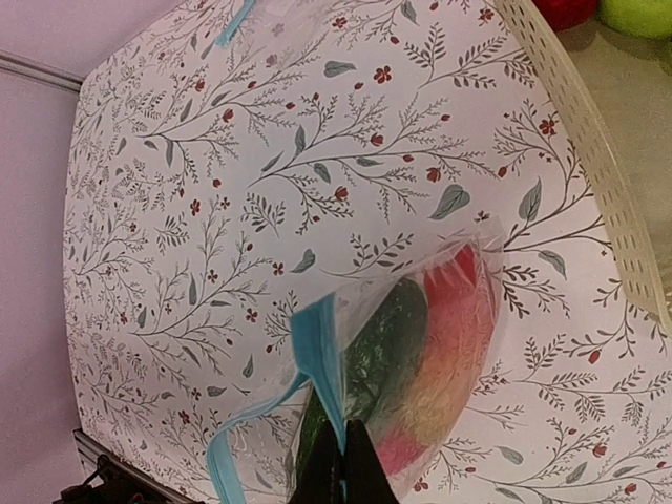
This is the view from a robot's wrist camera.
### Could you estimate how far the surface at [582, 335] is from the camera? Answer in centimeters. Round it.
~21 cm

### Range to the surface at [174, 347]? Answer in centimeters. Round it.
~38 cm

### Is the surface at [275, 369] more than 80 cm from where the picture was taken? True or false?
False

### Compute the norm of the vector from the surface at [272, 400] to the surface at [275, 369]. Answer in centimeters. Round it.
~3 cm

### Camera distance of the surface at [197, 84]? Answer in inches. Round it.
~15 in

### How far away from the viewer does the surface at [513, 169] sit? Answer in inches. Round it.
~9 in

